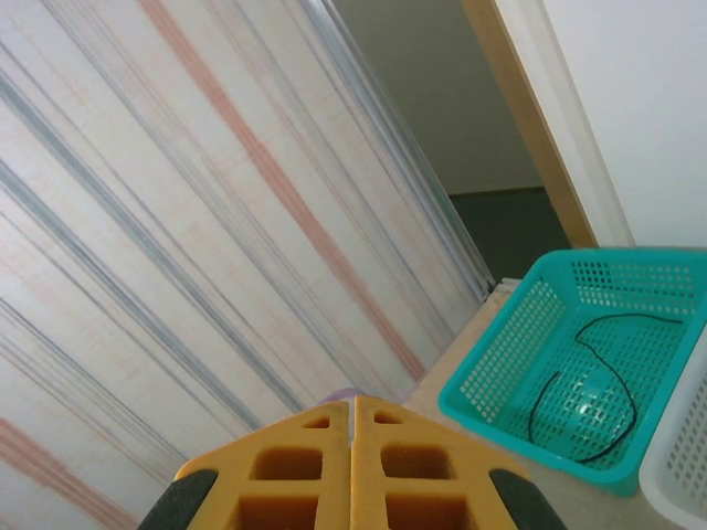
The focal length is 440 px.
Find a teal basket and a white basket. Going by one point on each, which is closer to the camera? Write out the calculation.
Teal basket: pixel (528, 348), depth ≈ 70.7 cm
White basket: pixel (674, 468), depth ≈ 41.6 cm
Comparison: 41.6 < 70.7
Closer: white basket
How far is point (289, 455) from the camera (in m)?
0.073
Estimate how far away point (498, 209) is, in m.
2.832
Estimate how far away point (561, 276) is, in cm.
73.6
